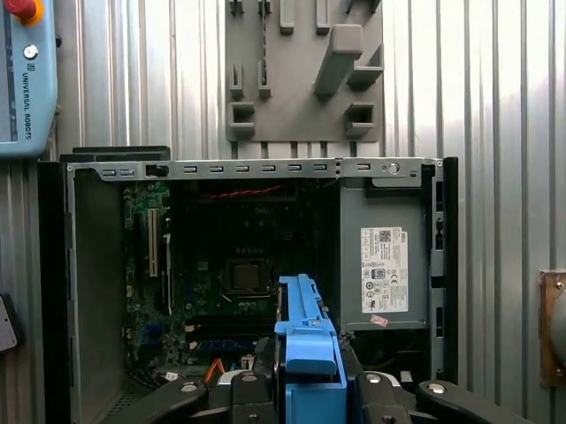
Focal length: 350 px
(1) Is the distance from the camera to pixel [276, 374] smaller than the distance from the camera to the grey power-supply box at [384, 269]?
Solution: yes
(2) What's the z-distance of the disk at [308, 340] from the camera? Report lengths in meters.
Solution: Around 0.128 m.
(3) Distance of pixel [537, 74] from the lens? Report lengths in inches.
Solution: It's 18.7 in away.
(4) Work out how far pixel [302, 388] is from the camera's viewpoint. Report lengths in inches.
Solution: Close to 4.6 in.
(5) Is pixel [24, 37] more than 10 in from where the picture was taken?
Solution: yes
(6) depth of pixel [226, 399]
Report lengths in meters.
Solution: Roughly 0.105 m from the viewpoint.
